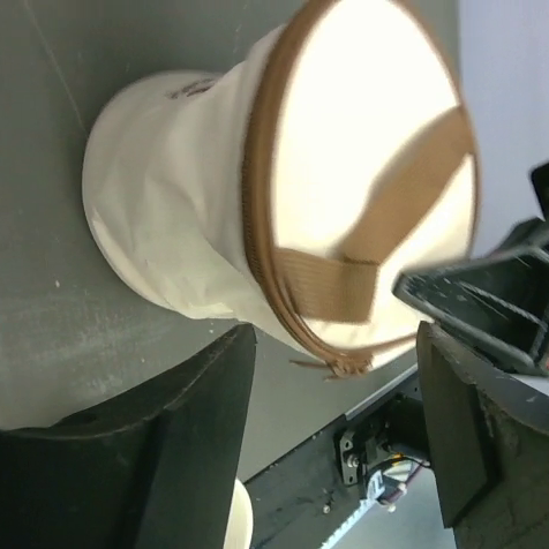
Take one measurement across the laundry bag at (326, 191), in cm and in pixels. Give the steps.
Physical span ≈ 21.8 cm
Endpoints: (130, 285), (470, 123)
Apparent span = √((470 - 130)² + (285 - 123)²) = 377 px
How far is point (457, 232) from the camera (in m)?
0.26
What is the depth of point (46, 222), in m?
0.25
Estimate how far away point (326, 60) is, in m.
0.17
